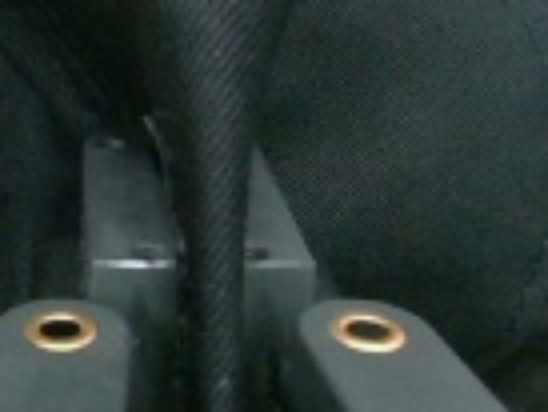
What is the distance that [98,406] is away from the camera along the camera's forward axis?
0.064 metres

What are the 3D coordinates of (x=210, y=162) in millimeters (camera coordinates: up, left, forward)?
(4, 6, 85)

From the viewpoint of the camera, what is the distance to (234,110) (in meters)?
0.086

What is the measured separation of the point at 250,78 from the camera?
87 millimetres

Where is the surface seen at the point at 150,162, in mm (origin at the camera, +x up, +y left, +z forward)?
(5, 15, 106)

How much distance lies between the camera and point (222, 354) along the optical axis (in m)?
0.082

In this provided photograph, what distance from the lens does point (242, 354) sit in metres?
0.083

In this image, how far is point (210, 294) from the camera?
0.271 feet

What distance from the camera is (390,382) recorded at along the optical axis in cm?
7.2

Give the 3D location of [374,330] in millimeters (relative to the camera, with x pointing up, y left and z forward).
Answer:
(-11, -8, 80)

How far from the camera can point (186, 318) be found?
0.085 meters

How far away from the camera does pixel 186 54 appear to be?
0.283ft
